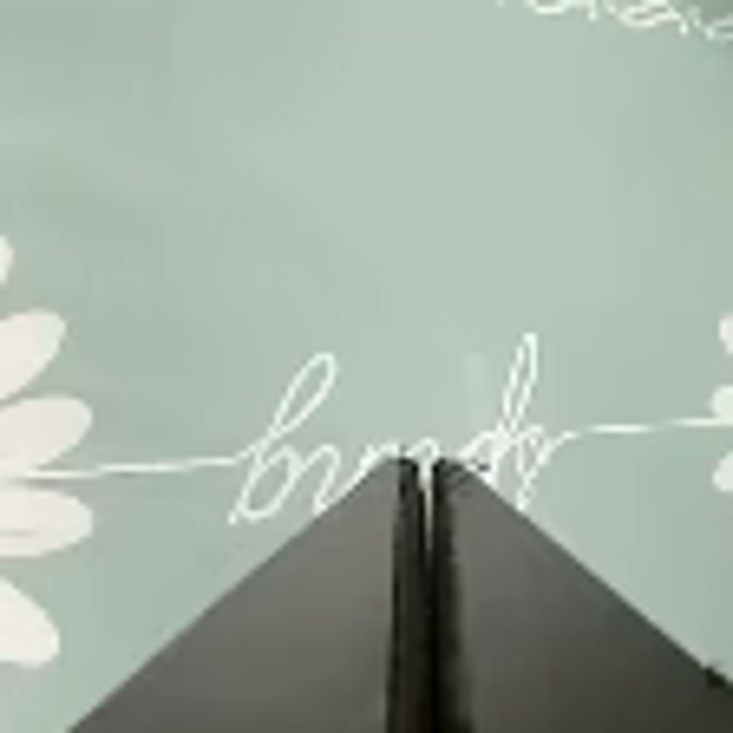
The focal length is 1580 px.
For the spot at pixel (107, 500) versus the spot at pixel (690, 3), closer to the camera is the spot at pixel (107, 500).
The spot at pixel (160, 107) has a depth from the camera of 32.9 cm.
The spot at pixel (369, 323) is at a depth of 36.3 cm.
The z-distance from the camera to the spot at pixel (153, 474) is 32.9 cm.
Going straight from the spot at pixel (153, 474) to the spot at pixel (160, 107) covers 7.6 cm.
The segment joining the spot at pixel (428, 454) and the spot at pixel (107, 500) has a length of 8.4 cm.
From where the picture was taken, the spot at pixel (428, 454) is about 37.3 cm away.
